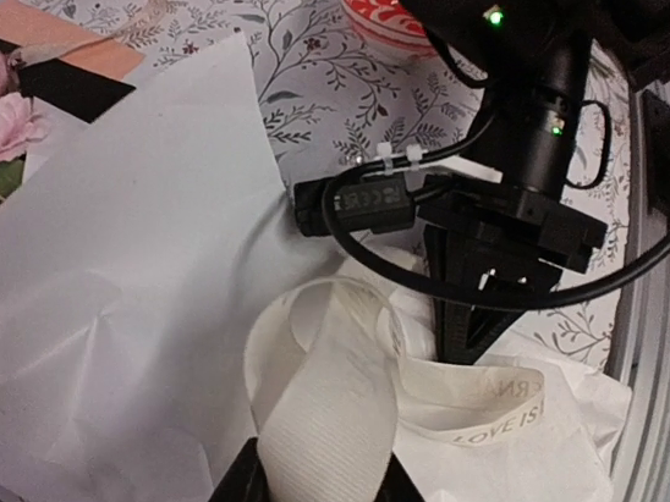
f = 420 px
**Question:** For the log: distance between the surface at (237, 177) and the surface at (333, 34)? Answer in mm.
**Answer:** The distance is about 241 mm.

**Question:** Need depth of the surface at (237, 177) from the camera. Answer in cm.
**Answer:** The surface at (237, 177) sits about 17.0 cm away.

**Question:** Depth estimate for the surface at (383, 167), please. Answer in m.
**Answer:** Depth: 0.174 m.

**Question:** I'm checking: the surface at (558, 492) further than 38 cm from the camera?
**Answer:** No.

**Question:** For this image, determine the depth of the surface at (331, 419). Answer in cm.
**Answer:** Roughly 7.8 cm from the viewpoint.

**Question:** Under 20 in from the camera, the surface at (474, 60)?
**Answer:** Yes.

